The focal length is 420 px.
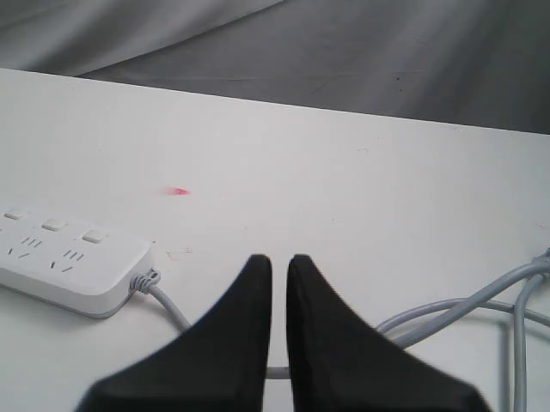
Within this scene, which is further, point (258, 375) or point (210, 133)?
point (210, 133)

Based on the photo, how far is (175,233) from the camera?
412mm

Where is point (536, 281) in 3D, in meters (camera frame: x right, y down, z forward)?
(0.229, 0.082, 0.373)

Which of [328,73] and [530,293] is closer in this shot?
[530,293]

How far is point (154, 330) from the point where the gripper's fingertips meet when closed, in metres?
0.23

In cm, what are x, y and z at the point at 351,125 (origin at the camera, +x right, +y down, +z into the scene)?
(11.7, -9.5, 64.4)

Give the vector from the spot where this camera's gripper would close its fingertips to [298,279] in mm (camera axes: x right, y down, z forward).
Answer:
(4, -12, -20)

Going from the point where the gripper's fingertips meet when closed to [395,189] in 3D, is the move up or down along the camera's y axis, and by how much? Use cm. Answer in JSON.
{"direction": "up", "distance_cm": 3.2}

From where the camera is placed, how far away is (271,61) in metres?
1.15

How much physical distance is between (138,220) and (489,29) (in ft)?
3.13

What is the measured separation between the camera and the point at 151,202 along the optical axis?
0.46 m

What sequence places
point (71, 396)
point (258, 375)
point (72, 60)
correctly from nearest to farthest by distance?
1. point (258, 375)
2. point (71, 396)
3. point (72, 60)

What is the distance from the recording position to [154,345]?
0.31 m

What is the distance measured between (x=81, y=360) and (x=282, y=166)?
315 millimetres

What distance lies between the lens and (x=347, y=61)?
1.11 meters

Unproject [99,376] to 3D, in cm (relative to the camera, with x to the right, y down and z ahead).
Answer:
(-11.7, 12.6, 28.5)

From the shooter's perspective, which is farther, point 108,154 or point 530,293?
point 108,154

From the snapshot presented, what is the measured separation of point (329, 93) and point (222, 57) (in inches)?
12.23

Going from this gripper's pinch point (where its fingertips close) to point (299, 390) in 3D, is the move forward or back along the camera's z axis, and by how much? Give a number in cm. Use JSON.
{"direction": "back", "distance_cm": 3.3}

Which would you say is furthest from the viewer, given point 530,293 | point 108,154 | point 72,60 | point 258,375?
point 72,60

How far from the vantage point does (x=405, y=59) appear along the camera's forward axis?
1.08 meters

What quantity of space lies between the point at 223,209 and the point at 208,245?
0.190 ft

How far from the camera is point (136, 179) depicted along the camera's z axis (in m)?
0.49

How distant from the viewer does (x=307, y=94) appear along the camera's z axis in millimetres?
1182

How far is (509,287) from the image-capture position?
37.1cm

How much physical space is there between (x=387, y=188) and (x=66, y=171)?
0.38 meters

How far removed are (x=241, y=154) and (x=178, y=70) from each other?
75.5 cm
